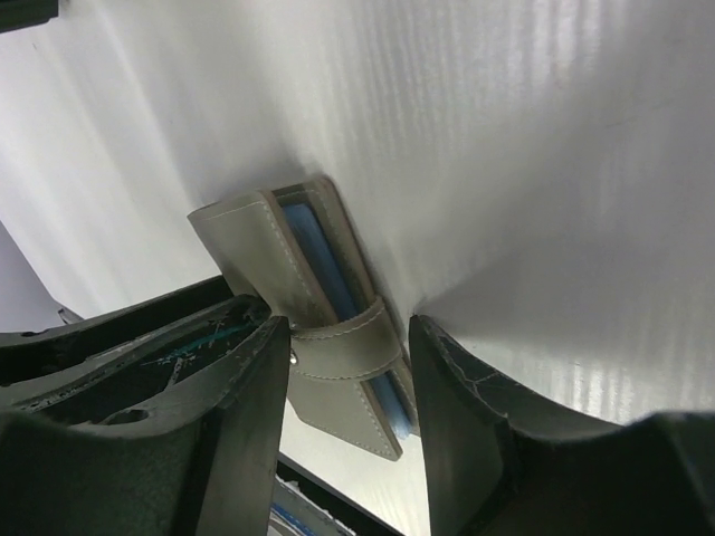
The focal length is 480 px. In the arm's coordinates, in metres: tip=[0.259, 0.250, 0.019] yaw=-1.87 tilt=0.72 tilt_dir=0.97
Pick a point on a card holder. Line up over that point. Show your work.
Card holder: at (285, 265)
Where the gripper would land: (348, 324)
Error right in the picture ≈ -0.024 m
Error up in the picture ≈ 0.013 m
Picture right, in the arm's axes = (cos(yaw), sin(yaw)) = (cos(-1.87), sin(-1.87)) = (-0.295, -0.956)
Picture up, in the arm's axes = (-sin(yaw), cos(yaw)) = (0.956, -0.295)
Move = error right × picture right + error up × picture up = -0.024 × (-0.295, -0.956) + 0.013 × (0.956, -0.295) = (0.020, 0.019) m
Goal = tip + move = (0.259, 0.250) + (0.020, 0.019) = (0.279, 0.269) m
Distance to move = √(0.020² + 0.019²) = 0.028 m
Lined up to begin with (within 0.02 m)? 0.028 ≥ 0.02, so no
